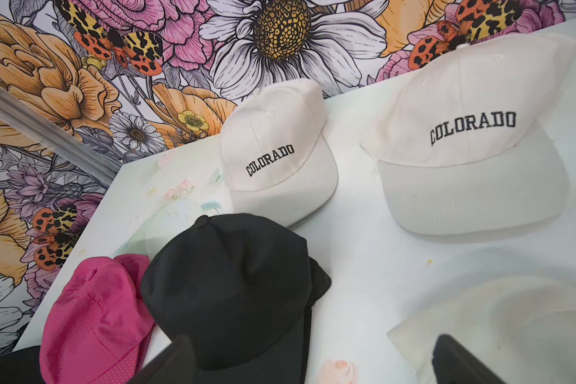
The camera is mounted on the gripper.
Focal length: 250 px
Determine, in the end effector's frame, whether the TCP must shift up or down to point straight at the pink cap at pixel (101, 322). Down
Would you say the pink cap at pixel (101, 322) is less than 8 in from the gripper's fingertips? No
